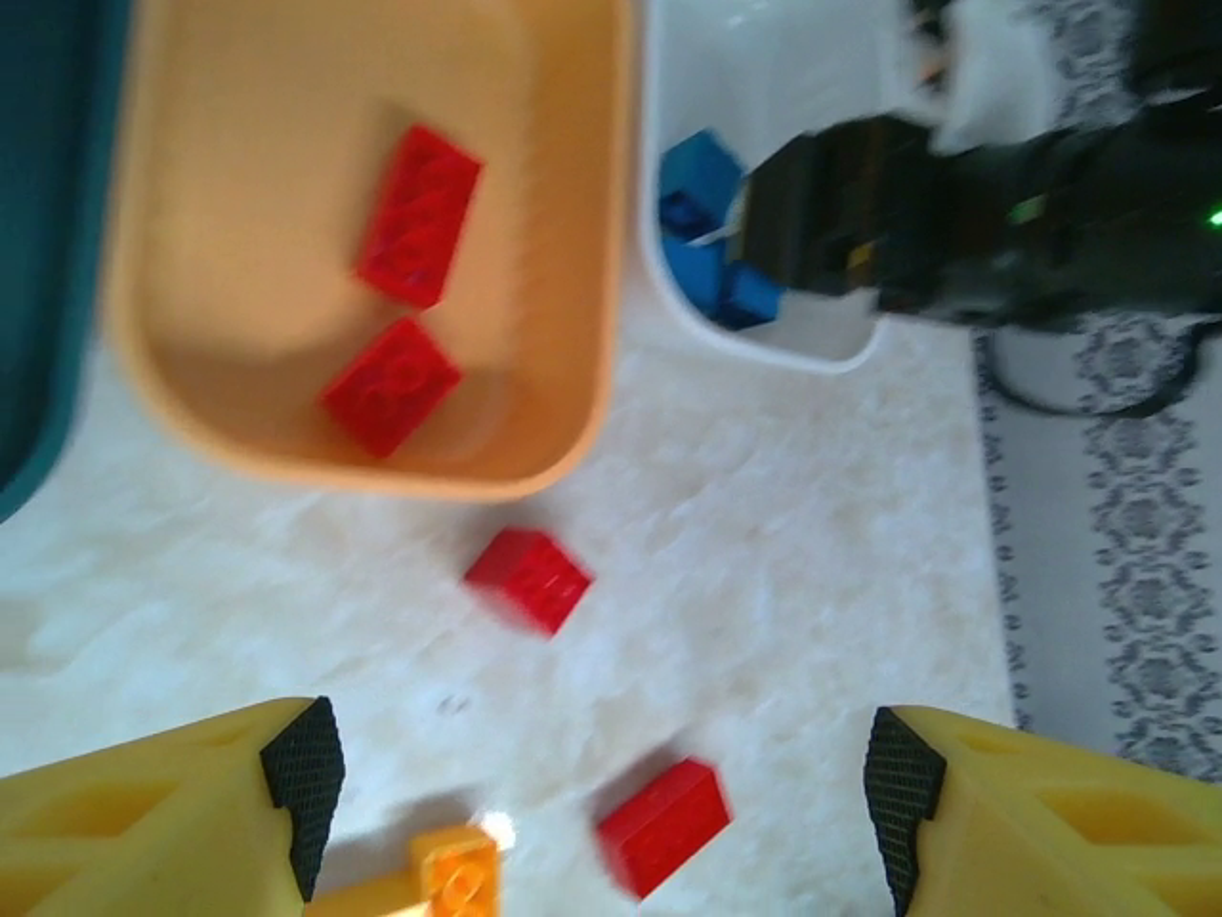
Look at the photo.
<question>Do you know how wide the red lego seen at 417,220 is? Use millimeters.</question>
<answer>Around 33 millimeters.</answer>
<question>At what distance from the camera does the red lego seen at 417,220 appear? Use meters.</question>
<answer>Around 0.291 meters.</answer>
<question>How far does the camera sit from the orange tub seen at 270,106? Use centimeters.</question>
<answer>Around 27.9 centimeters.</answer>
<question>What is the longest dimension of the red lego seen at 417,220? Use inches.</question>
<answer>Around 2.6 inches.</answer>
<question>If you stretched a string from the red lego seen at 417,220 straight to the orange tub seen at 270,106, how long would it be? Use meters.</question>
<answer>Around 0.067 meters.</answer>
